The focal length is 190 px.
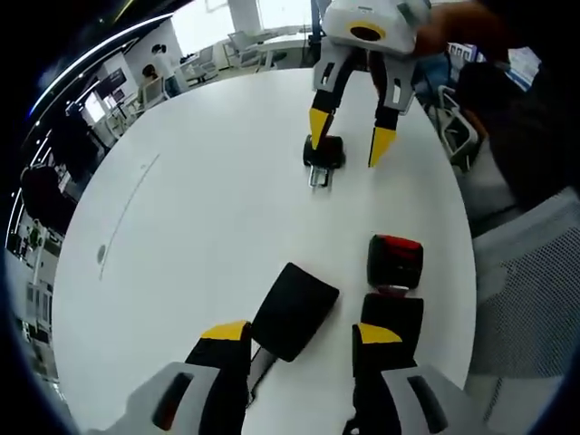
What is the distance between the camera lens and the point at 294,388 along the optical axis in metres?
0.134

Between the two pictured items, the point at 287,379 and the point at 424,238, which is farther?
the point at 424,238

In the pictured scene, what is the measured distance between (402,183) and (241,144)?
246 millimetres

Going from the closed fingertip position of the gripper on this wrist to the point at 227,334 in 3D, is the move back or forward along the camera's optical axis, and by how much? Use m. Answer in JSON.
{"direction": "back", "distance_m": 0.031}

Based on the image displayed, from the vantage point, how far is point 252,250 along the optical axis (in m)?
0.197

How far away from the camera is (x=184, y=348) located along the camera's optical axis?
15.4 cm

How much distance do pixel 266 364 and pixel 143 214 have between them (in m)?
0.287

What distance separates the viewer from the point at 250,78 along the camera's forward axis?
439 mm

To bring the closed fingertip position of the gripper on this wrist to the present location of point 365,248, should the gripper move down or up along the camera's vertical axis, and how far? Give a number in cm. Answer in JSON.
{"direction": "up", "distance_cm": 4.1}

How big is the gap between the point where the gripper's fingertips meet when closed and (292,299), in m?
0.029

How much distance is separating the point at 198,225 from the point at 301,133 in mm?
202

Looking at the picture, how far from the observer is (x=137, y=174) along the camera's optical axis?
0.961 ft

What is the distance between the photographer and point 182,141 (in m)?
0.311

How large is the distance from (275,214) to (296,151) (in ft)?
0.343

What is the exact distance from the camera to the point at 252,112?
1.053ft

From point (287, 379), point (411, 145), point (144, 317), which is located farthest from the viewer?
point (411, 145)

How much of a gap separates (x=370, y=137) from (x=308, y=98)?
6.83 inches

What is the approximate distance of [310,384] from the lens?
0.443ft

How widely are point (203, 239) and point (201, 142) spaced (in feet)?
0.677

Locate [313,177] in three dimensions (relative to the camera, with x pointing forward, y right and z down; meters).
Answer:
(0.226, 0.019, -0.066)

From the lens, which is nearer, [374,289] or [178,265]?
[374,289]

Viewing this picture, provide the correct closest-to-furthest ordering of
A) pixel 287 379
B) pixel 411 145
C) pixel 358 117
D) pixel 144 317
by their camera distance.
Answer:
pixel 287 379 < pixel 144 317 < pixel 411 145 < pixel 358 117

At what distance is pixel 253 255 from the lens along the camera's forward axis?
195 mm

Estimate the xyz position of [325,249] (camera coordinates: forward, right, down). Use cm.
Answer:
(19.0, 2.8, 1.8)

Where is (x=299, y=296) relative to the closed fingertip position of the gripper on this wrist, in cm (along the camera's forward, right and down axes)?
(2.8, -0.2, -0.8)

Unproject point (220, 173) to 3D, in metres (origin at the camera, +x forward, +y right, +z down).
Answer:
(0.251, -0.110, -0.084)

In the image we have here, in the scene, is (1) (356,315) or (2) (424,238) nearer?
(1) (356,315)
